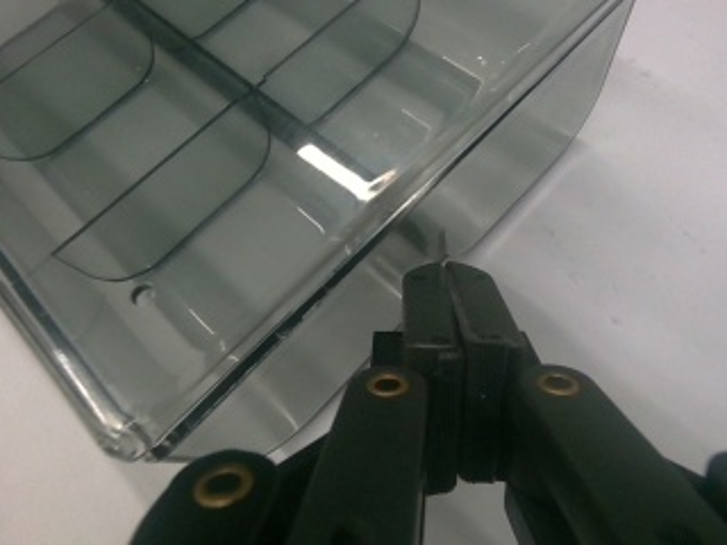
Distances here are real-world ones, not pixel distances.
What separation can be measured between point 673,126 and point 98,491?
17.2 centimetres

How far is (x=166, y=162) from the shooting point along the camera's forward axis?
151 mm

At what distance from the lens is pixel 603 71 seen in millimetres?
115

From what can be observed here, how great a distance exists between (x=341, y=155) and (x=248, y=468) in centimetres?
10.3

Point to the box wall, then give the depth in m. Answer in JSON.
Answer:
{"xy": [523, 160], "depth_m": 0.112}

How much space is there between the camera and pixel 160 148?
6.05 inches

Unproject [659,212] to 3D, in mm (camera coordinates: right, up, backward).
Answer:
(75, 15, -121)

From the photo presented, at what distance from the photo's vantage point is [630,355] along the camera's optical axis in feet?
0.355

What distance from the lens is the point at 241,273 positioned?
0.432ft

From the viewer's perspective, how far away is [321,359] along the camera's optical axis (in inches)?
3.74

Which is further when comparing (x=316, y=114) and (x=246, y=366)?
(x=316, y=114)

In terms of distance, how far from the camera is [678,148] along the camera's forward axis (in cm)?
12.7

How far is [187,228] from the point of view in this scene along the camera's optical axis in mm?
140

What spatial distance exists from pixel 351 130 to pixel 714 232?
0.100 m

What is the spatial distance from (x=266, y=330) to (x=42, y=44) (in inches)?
6.85

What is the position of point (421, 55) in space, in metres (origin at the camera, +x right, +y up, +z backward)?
(0.018, 0.068, -0.153)

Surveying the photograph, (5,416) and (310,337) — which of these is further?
(5,416)

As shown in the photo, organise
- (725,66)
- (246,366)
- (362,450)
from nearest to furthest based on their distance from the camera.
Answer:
(362,450) < (246,366) < (725,66)
